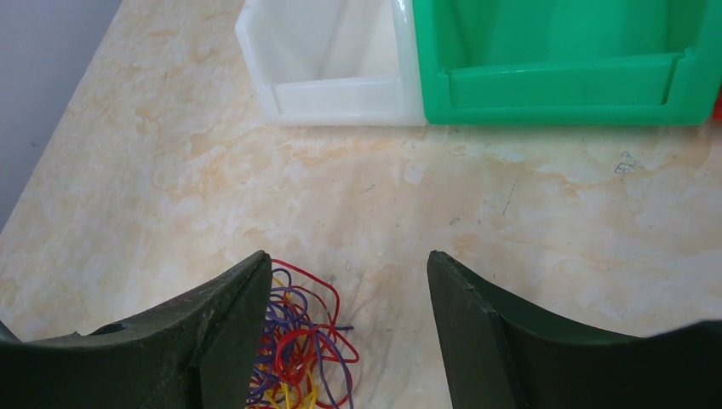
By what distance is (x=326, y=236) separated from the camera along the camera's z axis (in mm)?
246

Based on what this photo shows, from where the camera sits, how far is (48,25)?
1.698 ft

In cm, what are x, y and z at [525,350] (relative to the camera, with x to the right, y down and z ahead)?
(2.9, 2.5, 6.5)

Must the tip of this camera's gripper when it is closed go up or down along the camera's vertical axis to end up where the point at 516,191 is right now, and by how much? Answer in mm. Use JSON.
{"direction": "up", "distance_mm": 29}

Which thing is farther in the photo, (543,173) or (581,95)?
(543,173)

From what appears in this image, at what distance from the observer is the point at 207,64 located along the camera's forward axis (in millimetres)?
382

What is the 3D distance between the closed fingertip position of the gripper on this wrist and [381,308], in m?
0.076

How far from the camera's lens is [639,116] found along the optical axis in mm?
157

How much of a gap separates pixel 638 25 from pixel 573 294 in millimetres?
149

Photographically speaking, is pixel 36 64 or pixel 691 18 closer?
pixel 691 18

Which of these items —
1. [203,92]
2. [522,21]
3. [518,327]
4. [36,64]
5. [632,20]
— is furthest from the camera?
[36,64]

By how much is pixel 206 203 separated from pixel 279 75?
0.128 meters

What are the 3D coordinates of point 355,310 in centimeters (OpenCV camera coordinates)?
(-0.3, 6.2, 22.0)

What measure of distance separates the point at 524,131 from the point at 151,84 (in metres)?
0.411

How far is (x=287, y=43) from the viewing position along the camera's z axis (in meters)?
0.260

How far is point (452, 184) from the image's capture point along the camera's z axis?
21.8cm

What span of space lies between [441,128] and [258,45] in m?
0.130

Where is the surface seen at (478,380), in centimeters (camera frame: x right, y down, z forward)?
(2.9, 4.3, 9.0)

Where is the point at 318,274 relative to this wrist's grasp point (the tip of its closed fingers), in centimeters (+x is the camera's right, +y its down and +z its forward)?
(-2.4, 2.3, 9.1)

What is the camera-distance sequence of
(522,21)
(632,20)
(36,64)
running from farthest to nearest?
(36,64) → (522,21) → (632,20)

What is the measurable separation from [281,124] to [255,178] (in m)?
0.056

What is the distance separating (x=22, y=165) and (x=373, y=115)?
57.6 centimetres

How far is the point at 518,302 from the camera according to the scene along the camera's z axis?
3.62 inches

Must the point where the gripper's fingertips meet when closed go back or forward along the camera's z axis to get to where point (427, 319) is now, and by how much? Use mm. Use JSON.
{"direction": "forward", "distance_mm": 50}

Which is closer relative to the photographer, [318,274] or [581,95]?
[581,95]

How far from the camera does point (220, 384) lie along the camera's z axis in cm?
9.2

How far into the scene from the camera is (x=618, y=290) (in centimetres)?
16.5
